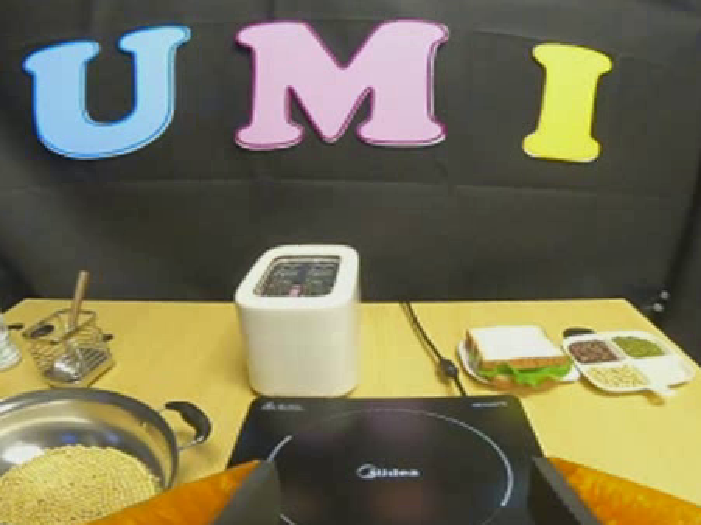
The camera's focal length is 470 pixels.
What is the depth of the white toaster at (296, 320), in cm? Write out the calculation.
Actual span ≈ 12.4 cm
Edges: (240, 320), (358, 320)
Apparent span = 358 - 240 = 118 px
Distance from the camera = focal length * actual span / apparent span = 470 * 12.4 / 118 = 49.4 cm
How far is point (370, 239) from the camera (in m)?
0.834
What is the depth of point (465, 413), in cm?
45.3
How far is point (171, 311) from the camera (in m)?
0.764
